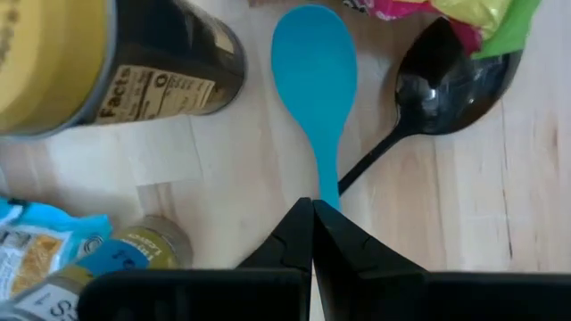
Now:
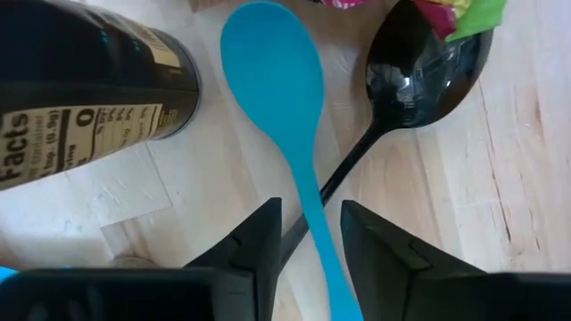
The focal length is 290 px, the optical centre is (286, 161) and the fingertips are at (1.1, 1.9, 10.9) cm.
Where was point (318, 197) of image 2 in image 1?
[336, 188]
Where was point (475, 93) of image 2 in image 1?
[497, 112]
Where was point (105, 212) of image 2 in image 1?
[142, 173]
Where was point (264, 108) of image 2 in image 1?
[300, 99]
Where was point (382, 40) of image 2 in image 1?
[415, 54]
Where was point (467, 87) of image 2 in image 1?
[488, 106]
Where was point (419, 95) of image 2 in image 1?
[443, 107]
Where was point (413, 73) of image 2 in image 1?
[439, 86]
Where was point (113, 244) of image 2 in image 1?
[145, 204]
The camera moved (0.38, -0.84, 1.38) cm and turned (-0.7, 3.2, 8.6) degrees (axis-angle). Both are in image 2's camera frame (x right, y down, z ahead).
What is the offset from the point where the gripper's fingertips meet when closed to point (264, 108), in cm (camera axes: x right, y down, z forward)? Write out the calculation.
Same point in image 1: (300, 99)
Lens distortion: small
Corrected for the turn = (300, 99) rotated by (0.7, -3.2, -8.6) degrees = (274, 95)
Parallax in y = 95 - 108 = -13 px
Pixels from centre = 95 - 161 = -66 px
Depth = (focal length · move down - pixels from centre · move ahead) / parallax = (290 · (-0.84) - (-66) · 1.38) / (-13) = (-243.6 - (-91.08)) / (-13) = -152.52 / (-13) = 11.7 cm
Right of the camera = (x - centre x) · depth / focal length = (264 - 286) · 11.7 / 290 = -0.9 cm
Down from the camera = (y - centre y) · depth / focal length = (108 - 161) · 11.7 / 290 = -2.1 cm
Offset = (right, down, depth) - fingertips = (-0.9, -2.1, 11.7) - (1.1, 1.9, 10.9) = (-2.0, -4.0, 0.8) cm
Would closing now pinch that exact spot? no
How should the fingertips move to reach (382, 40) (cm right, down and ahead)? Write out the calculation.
Same point in image 1: (415, 54)
Lens distortion: small
Corrected for the turn = (415, 54) rotated by (0.7, -3.2, -8.6) degrees = (379, 36)
Parallax in y = 36 - 40 = -4 px, too small to triangulate
Estimated depth ≈ 11.1 cm
Right of the camera = (x - centre x) · depth / focal length = (382 - 286) · 11.1 / 290 = 3.7 cm
Down from the camera = (y - centre y) · depth / focal length = (40 - 161) · 11.1 / 290 = -4.6 cm
Offset = (right, down, depth) - fingertips = (3.7, -4.6, 11.1) - (1.1, 1.9, 10.9) = (2.6, -6.5, 0.2) cm
Would closing now pinch that exact spot? no
